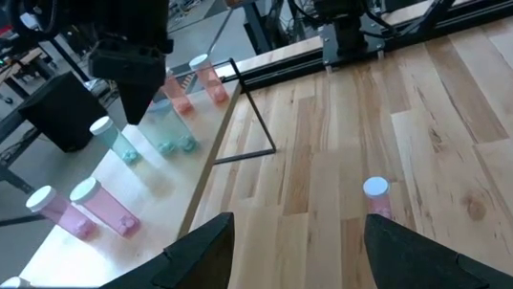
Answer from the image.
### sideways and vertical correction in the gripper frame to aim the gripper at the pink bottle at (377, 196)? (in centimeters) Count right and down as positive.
[9.9, 8.3]

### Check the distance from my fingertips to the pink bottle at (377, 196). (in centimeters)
25.0

